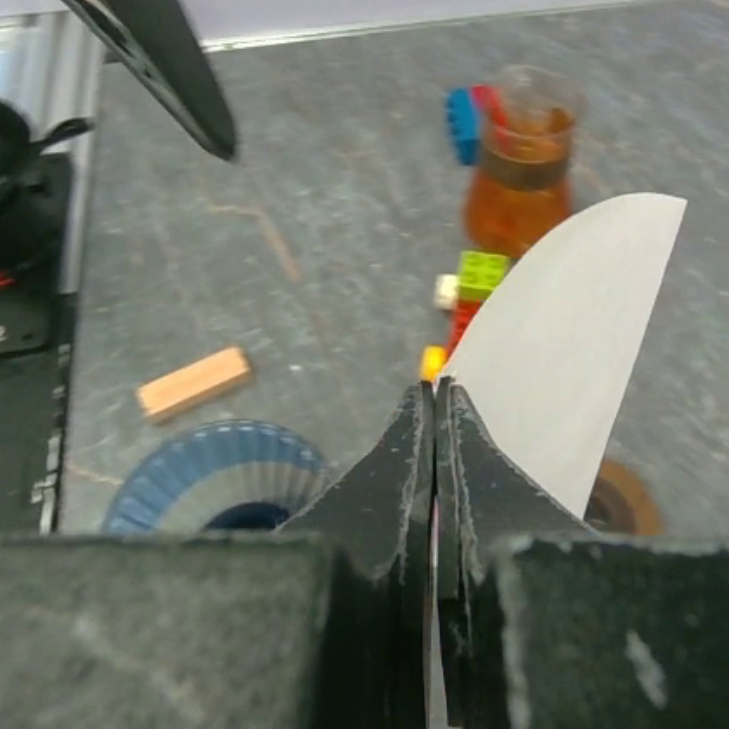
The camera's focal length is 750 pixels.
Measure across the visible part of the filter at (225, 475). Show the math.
True size ≈ 8.0 cm
Edges: (126, 480), (327, 471)
Apparent size = sqrt((327 - 126)^2 + (480 - 471)^2) = 201 px
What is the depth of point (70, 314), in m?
0.571
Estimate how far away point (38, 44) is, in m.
0.736
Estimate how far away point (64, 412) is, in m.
0.527
